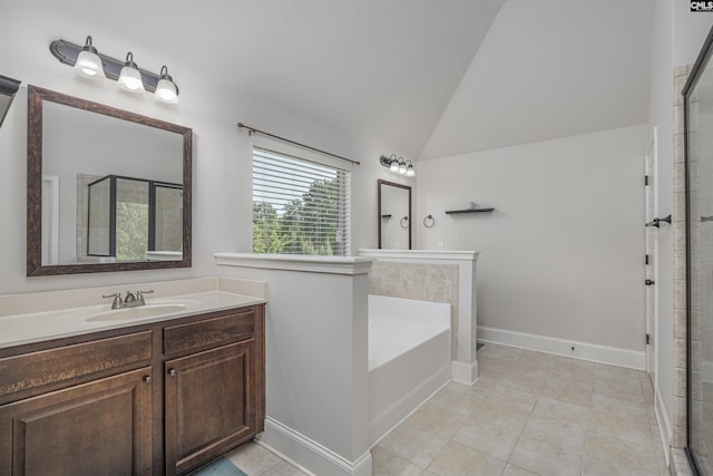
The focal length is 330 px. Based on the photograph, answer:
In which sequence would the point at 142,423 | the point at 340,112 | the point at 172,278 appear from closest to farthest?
the point at 142,423, the point at 172,278, the point at 340,112

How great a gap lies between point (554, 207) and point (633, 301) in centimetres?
116

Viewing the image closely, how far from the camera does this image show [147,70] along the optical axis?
6.72ft

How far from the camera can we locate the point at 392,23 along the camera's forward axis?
8.24 feet

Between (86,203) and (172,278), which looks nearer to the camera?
(86,203)

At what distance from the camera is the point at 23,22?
1637 millimetres

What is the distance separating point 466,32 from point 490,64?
50cm

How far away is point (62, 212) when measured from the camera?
176cm

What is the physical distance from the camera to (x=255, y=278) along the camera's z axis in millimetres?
2129

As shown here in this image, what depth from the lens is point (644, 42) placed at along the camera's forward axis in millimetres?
2717

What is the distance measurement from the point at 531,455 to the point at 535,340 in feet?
6.78

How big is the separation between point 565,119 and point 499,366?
8.48ft

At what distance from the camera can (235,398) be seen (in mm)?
1873

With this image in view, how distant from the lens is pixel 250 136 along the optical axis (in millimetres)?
2592

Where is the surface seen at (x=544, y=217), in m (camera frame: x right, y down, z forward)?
(2.08, -0.22, 3.69)

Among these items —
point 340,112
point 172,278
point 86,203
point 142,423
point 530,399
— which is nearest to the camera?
point 142,423

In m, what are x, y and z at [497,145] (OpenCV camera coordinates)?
(1.68, -1.10, 3.96)

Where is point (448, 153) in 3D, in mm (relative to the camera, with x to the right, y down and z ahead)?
(1188, -1094, 4305)

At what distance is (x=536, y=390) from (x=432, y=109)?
2952mm

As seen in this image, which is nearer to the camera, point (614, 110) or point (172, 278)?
point (172, 278)

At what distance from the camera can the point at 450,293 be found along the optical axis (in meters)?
3.00

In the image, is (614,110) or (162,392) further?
(614,110)

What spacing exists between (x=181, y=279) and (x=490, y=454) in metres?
2.17
